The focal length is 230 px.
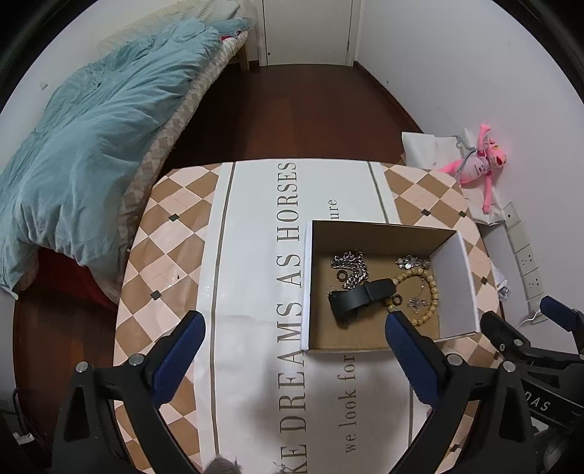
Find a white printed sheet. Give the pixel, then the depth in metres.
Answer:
(256,261), 0.270 metres

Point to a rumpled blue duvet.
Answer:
(91, 145)

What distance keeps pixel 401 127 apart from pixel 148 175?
141.0cm

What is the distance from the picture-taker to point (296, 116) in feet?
3.841

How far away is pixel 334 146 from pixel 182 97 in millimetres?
777

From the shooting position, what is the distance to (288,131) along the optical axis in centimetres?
109.8

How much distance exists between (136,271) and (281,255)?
8.29 inches

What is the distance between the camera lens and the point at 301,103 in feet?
4.116

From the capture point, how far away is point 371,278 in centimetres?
25.7

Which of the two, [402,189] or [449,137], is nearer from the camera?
[402,189]

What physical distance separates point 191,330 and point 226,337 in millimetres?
150

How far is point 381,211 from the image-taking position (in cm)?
30.4

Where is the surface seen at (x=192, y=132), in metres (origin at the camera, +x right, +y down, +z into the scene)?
(-0.607, -0.694, 1.119)

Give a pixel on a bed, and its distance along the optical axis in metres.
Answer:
[120,120], 0.272 metres

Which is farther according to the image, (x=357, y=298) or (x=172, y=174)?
(x=172, y=174)

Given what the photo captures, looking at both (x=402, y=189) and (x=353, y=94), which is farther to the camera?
(x=353, y=94)

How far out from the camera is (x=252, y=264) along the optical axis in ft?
0.880

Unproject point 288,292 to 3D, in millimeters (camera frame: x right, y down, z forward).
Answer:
(-6, 51, 253)

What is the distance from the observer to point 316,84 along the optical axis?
1416 millimetres

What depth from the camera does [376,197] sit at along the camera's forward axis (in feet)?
1.032
